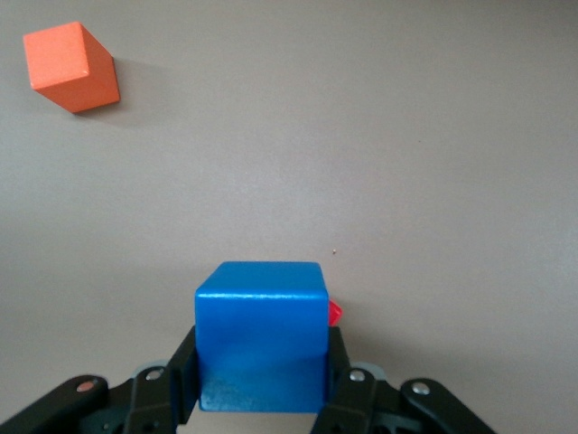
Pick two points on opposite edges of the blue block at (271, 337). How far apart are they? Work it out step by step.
True size ~ 4.8 cm
Opposite edges: (196, 337), (327, 337)
Size in pixels = 327 - 196 = 131 px
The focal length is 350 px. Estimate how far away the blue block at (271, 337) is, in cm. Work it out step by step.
Depth = focal length * true size / size in pixels = 350 * 4.8 / 131 = 12.8 cm
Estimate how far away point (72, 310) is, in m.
0.309
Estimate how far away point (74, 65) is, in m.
0.277
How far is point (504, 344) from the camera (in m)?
0.286
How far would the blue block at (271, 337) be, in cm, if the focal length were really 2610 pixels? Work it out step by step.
Depth = focal length * true size / size in pixels = 2610 * 4.8 / 131 = 95.6 cm
